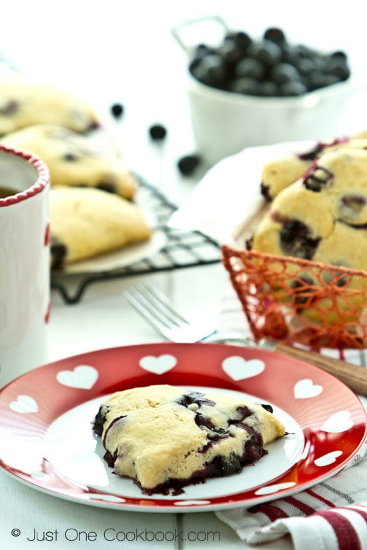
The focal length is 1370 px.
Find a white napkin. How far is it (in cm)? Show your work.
Position in the image: (231, 193)
Endpoints: (189, 229), (313, 141)
Size in pixels = √((313 − 189)² + (229 − 141)²) = 152 px
Real size ≈ 9.2 cm
Depth = focal length × real size / size in pixels = 1370 × 9.2 / 152 = 82.9 cm
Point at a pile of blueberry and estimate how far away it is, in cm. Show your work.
Position in the image: (266, 66)
Endpoints: (190, 62), (349, 69)
Size in pixels = √((349 − 190)² + (69 − 62)²) = 159 px
Real size ≈ 12.0 cm
Depth = focal length × real size / size in pixels = 1370 × 12.0 / 159 = 103.4 cm
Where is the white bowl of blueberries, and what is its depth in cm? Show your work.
Position in the image: (264, 93)
Endpoints: (189, 103), (351, 82)
Size in pixels = √((351 − 189)² + (103 − 82)²) = 163 px
Real size ≈ 12.3 cm
Depth = focal length × real size / size in pixels = 1370 × 12.3 / 163 = 103.4 cm
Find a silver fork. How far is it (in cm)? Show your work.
Position in the image: (165, 315)
Endpoints: (126, 290), (203, 339)
Size in pixels = √((203 − 126)² + (339 − 290)²) = 91 px
Real size ≈ 5.6 cm
Depth = focal length × real size / size in pixels = 1370 × 5.6 / 91 = 84.3 cm
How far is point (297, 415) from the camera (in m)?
0.70
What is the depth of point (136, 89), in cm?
132.4
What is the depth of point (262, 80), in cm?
103.3
